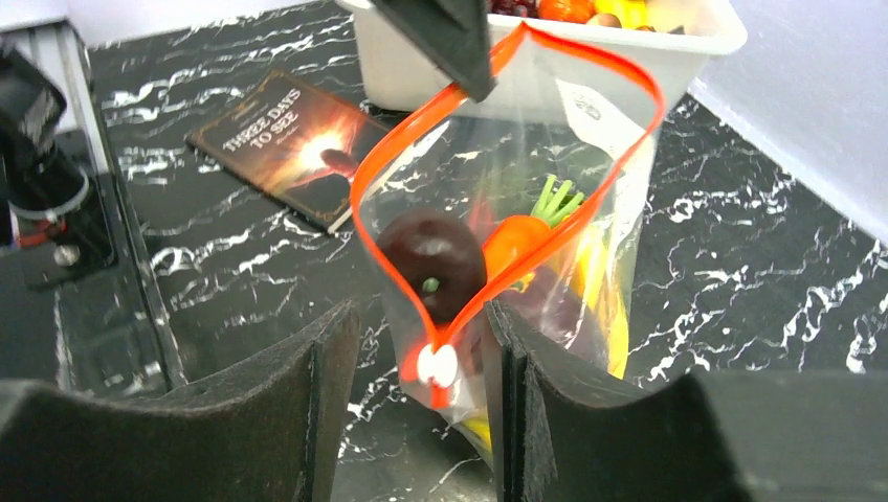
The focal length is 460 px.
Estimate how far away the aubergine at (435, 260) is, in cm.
25.0
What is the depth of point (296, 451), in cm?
8.6
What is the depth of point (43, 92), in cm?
36.0
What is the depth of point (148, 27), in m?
0.62
